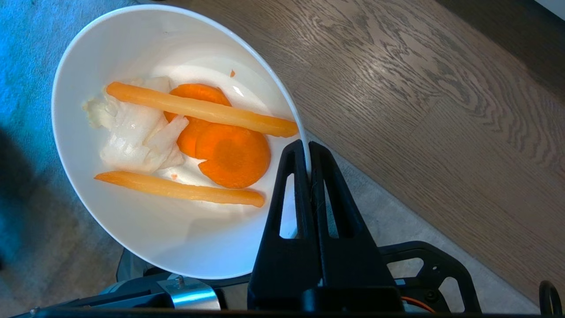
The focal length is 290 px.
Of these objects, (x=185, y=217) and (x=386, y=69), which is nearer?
(x=185, y=217)

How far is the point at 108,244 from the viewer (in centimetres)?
90.6

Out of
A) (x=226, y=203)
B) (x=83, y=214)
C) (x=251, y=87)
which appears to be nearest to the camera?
(x=251, y=87)

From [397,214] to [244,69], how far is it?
722 mm

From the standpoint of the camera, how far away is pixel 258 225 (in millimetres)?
160

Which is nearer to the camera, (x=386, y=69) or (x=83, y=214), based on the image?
(x=386, y=69)

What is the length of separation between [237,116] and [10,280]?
134.6cm

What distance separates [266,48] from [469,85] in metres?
0.513

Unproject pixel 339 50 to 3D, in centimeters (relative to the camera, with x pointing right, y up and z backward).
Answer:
(13.8, 27.9, -71.7)

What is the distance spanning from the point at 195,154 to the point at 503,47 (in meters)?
0.800

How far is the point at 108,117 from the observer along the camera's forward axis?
0.139 metres

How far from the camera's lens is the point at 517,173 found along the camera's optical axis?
2.289 ft

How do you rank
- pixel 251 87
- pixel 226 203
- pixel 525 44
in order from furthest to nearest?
pixel 525 44
pixel 226 203
pixel 251 87

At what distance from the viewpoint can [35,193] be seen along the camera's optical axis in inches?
36.19

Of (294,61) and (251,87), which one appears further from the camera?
(294,61)

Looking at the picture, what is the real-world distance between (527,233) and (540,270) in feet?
0.346

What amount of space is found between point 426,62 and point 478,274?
1.870 feet

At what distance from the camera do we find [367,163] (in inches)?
29.52

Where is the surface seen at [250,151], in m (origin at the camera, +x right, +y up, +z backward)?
(-0.018, 0.005, -0.149)

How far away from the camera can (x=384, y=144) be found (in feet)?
2.413

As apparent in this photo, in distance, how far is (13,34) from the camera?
0.848m

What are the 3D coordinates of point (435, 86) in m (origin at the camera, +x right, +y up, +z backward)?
(0.370, 0.183, -0.697)

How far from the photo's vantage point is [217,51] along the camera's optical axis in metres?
0.134
